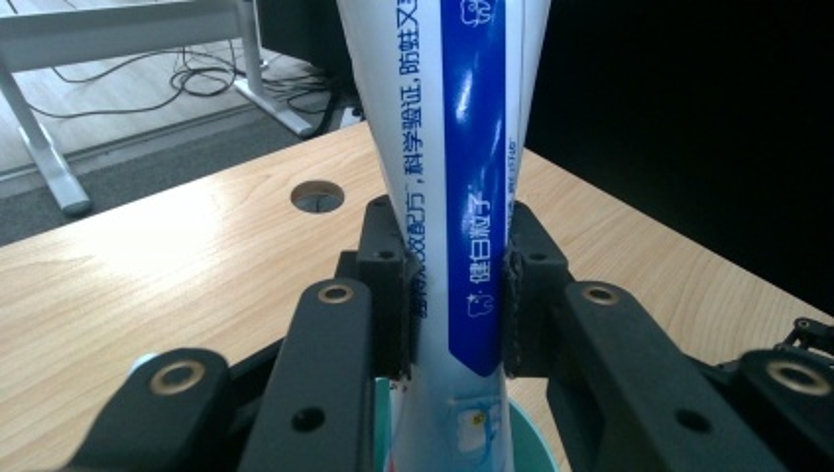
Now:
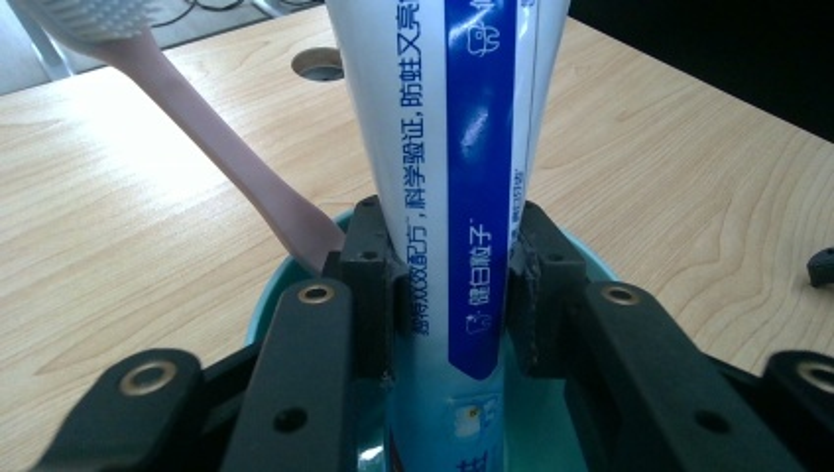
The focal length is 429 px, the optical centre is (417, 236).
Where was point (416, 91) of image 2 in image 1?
moved
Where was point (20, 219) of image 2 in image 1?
[63, 353]
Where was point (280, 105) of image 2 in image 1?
[281, 237]
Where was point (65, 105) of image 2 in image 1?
[97, 240]
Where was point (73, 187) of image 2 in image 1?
[107, 321]
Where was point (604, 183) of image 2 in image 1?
hidden
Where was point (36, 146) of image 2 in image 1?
[73, 282]
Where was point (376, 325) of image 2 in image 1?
on the gripper
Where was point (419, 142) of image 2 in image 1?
moved
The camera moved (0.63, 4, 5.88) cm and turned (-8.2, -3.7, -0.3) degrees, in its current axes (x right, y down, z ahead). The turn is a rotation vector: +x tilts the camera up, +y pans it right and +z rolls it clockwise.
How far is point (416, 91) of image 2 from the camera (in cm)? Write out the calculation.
Same point in image 1: it moved, so can't triangulate
Depth ~ 6.8 cm
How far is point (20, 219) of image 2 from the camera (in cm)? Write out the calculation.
Same point in image 1: (63, 353)
Lens distortion: small
Corrected for the turn = (63, 353) rotated by (8.2, 3.7, 0.3) degrees = (115, 283)
Disparity in x = 115 - 20 = 95 px
Pixels from centre = 115 - 417 = -302 px
Depth = (focal length * move right - pixels from centre * move ahead) / disparity = (429 * 0.63 - (-302) * 5.88) / 95 = (270.27 - (-1775.76)) / 95 = 2046.03 / 95 = 21.5 cm
